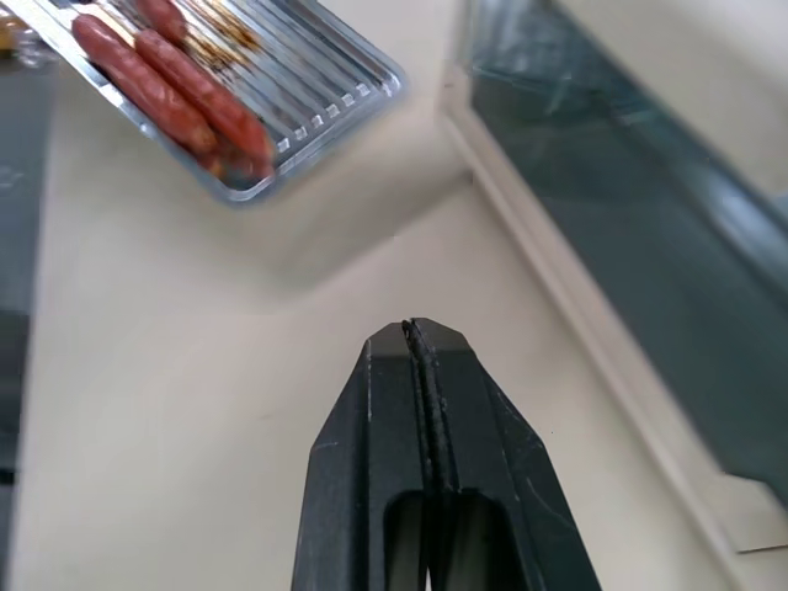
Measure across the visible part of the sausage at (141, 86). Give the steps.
True span: about 2.1 cm
Endpoints: (129, 99), (156, 71)
Apparent span = sqrt((156 - 129)^2 + (99 - 71)^2) = 39 px
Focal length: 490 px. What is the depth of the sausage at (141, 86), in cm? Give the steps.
Depth = focal length * true span / apparent span = 490 * 2.1 / 39 = 26.4 cm
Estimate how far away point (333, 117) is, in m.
0.283
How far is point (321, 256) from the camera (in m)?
0.249
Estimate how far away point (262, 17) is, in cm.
32.4
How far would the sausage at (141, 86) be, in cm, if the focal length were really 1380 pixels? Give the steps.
Depth = focal length * true span / apparent span = 1380 * 2.1 / 39 = 74.3 cm
